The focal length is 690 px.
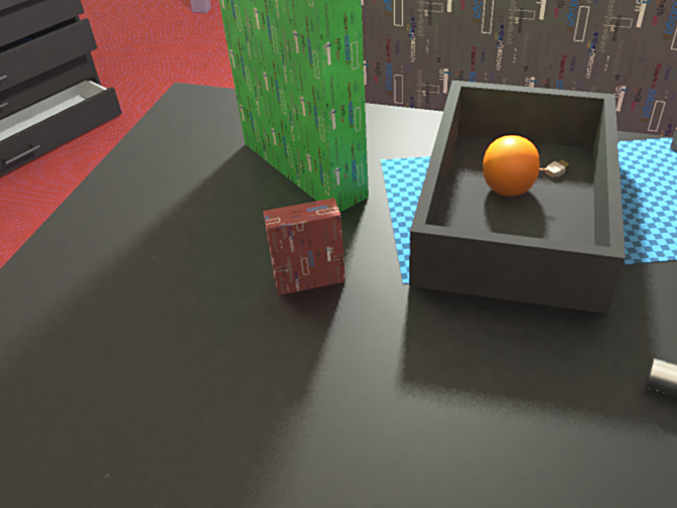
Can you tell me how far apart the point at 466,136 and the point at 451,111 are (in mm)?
95

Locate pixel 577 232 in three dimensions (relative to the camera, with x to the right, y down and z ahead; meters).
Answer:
(0.266, -0.024, 0.754)

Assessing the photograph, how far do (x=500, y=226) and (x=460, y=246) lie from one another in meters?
0.13

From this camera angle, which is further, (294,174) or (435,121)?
(435,121)

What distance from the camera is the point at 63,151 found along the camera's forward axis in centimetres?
220.7

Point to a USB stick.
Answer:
(557, 168)

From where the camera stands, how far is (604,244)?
0.66 meters

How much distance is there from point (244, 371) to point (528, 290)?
0.937 ft

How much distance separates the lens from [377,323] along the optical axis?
2.229 ft

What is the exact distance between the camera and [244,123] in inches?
35.35

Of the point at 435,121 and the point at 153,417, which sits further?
the point at 435,121

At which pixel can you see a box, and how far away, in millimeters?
(305, 245), 678 millimeters

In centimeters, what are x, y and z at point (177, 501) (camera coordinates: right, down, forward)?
(-12.7, 19.6, 55.4)

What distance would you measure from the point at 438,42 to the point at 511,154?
59.3 cm

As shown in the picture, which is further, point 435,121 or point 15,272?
point 435,121

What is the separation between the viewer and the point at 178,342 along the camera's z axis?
0.68 metres

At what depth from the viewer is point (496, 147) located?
774mm

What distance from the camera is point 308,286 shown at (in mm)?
716

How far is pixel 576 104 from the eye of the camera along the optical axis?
836 mm
